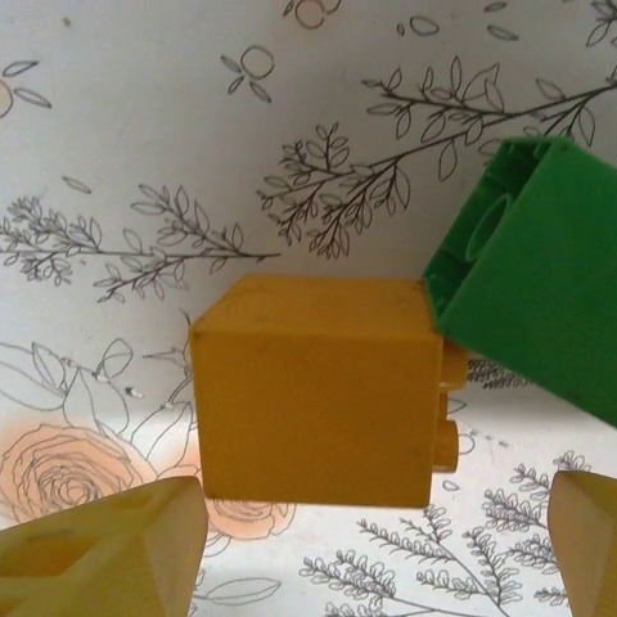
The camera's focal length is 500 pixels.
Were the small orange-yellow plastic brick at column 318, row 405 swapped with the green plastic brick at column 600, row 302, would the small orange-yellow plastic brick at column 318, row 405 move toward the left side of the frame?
No
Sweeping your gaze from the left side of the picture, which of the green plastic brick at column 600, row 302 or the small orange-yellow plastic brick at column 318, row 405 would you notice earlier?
The small orange-yellow plastic brick
